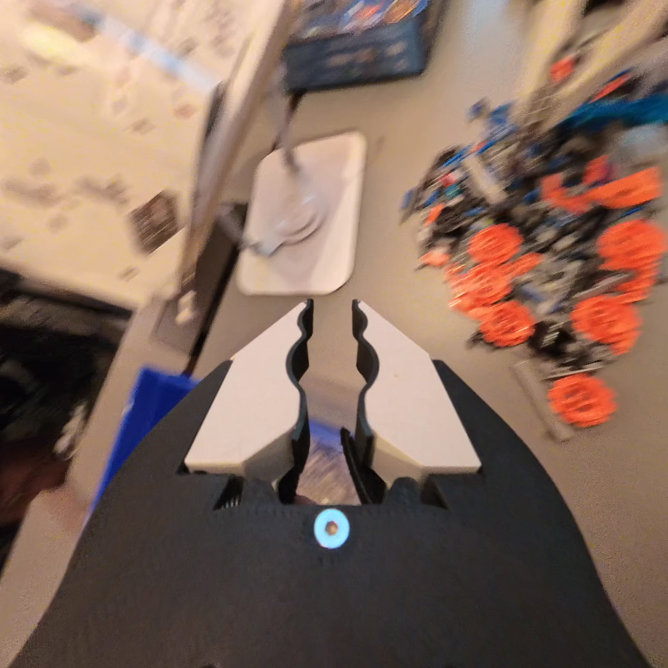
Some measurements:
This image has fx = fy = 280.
Which is nearer in depth, the spot at pixel (102,73) or the spot at pixel (507,75)? the spot at pixel (102,73)
Kindly provide the distance between the spot at pixel (386,121) and the spot at pixel (104,484). [m] 0.533 m
Seen from the camera, which is farther off, the spot at pixel (606,230) or the spot at pixel (104,484)? the spot at pixel (104,484)
How far does the camera sit from the spot at pixel (209,37)? [m] 0.202 m
Check which of the spot at pixel (384,333) and the spot at pixel (386,121) is farther from the camera. the spot at pixel (386,121)
What's the 3D distance the spot at pixel (102,73) to the spot at pixel (209,37)? [m] 0.086 m
